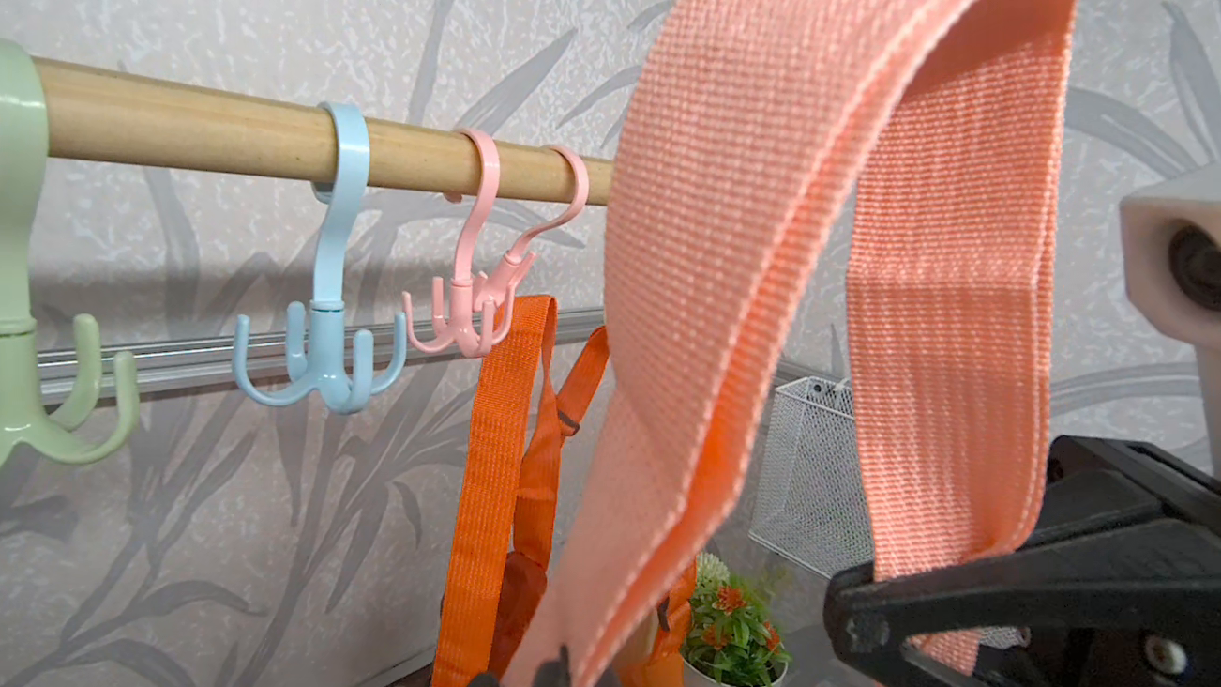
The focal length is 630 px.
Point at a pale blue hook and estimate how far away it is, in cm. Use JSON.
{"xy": [316, 324], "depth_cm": 29.0}
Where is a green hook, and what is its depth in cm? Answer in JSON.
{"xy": [16, 421], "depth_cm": 21.1}
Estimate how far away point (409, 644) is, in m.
0.788
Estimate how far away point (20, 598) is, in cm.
48.7
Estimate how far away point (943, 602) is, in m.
0.143
